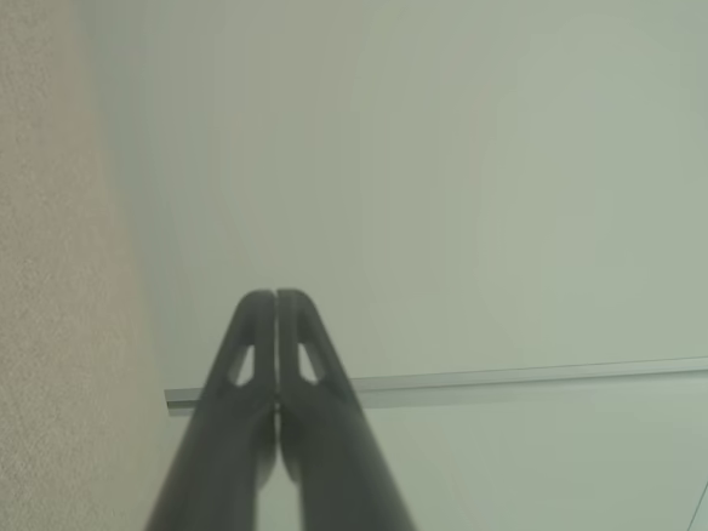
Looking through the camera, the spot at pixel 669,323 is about 0.958 metres away.
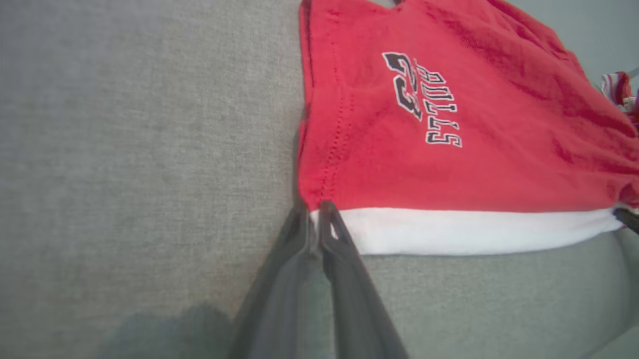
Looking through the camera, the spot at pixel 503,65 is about 0.187 metres away.
